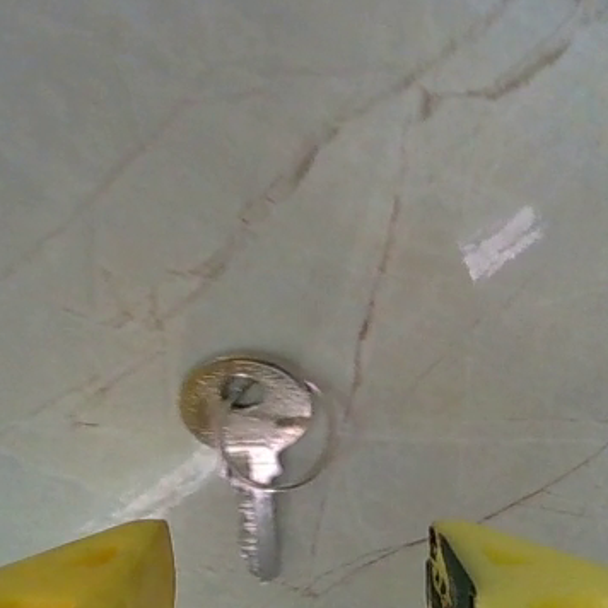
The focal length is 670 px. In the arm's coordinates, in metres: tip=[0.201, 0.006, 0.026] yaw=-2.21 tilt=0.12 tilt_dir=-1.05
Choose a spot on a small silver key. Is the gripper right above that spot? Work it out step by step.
Small silver key: pixel (250, 434)
Where the gripper would land: (293, 482)
Offset right in the picture ≈ -0.007 m
Offset up in the picture ≈ 0.010 m
Picture right, in the arm's axes = (cos(yaw), sin(yaw)) = (cos(-2.21), sin(-2.21)) = (-0.597, -0.803)
Picture up, in the arm's axes = (-sin(yaw), cos(yaw)) = (0.803, -0.597)
Move = offset right × picture right + offset up × picture up = -0.007 × (-0.597, -0.803) + 0.010 × (0.803, -0.597) = (0.012, 0.000) m
Goal = tip + move = (0.201, 0.006) + (0.012, 0.000) = (0.213, 0.006) m
Length of the move = √(0.012² + 0.000²) = 0.012 m
Lined up (within 0.02 m)? 0.012 < 0.02, so yes
